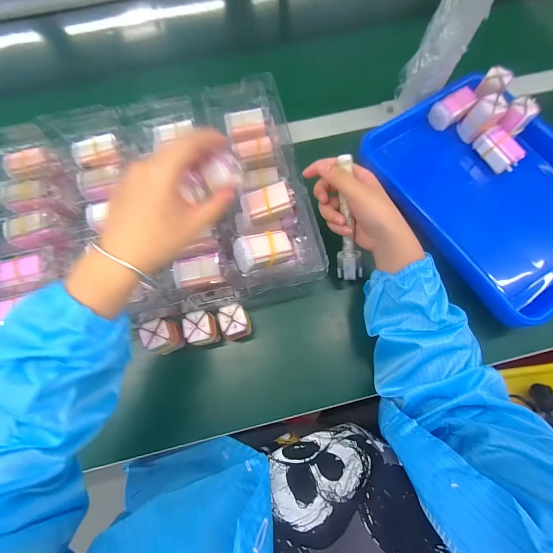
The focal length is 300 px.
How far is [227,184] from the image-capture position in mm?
281

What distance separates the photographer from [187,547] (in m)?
0.19

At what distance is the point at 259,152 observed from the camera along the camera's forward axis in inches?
15.90

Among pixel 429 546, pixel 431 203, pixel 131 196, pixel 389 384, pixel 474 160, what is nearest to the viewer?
pixel 429 546

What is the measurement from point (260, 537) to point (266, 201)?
0.943 feet

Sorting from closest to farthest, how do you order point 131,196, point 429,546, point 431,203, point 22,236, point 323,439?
point 429,546 → point 131,196 → point 323,439 → point 22,236 → point 431,203

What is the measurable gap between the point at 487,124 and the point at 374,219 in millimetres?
254

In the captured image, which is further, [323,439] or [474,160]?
[474,160]

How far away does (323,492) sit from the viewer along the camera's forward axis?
229 mm

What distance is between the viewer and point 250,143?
406mm

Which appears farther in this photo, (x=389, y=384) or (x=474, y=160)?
(x=474, y=160)

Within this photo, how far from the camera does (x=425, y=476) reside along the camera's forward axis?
0.664ft

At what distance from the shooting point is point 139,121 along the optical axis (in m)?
0.41

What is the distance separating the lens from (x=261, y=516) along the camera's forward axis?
192 millimetres

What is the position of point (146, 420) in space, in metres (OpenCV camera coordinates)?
(-0.183, 0.202, 0.419)

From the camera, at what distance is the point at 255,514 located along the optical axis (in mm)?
189

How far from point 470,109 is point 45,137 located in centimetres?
59.6

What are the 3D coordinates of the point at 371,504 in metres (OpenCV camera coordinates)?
(0.061, 0.148, 0.193)

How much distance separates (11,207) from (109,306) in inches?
11.32

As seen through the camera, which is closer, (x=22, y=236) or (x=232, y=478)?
(x=232, y=478)

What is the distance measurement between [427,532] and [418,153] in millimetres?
565

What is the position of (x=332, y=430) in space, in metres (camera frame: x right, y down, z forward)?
(0.058, 0.159, 0.308)

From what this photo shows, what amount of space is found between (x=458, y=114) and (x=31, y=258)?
612 mm
